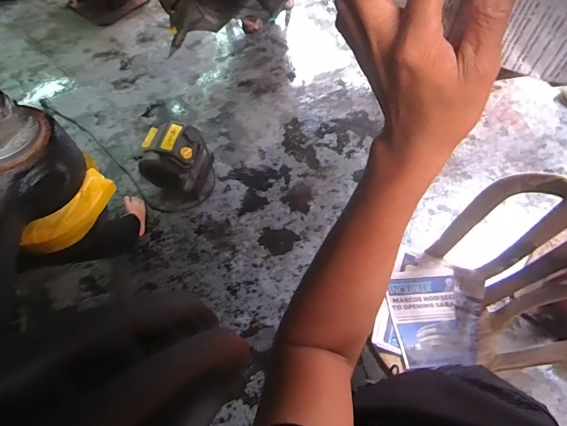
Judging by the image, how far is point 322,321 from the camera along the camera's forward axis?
0.358 metres

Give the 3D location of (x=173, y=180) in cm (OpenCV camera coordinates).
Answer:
(-52.3, -15.2, 180.4)

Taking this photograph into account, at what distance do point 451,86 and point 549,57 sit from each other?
0.057 metres

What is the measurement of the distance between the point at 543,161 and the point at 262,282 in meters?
1.631

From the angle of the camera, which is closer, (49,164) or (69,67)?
(49,164)

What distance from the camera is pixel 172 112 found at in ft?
7.023

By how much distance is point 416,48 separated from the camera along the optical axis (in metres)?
0.234

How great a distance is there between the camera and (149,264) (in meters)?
1.653

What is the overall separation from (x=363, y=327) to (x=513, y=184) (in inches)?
33.25

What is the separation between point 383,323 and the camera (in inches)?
46.41

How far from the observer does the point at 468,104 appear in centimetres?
25.9

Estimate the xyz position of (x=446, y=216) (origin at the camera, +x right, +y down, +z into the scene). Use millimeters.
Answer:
(769, 13, 1909)

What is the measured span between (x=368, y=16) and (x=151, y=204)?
69.09 inches

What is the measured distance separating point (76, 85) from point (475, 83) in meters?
2.479

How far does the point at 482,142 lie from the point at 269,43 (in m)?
1.431

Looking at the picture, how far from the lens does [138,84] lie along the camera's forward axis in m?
2.227

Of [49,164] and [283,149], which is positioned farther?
[283,149]

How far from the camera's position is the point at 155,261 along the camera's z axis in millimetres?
1675

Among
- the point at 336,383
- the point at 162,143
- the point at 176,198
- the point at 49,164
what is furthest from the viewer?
the point at 176,198

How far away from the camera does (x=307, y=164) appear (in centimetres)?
202.9

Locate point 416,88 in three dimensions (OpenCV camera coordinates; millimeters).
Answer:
(85, -80, 252)

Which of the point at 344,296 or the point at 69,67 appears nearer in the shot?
the point at 344,296

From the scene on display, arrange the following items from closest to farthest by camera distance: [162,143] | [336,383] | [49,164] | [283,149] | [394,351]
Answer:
1. [49,164]
2. [336,383]
3. [394,351]
4. [162,143]
5. [283,149]
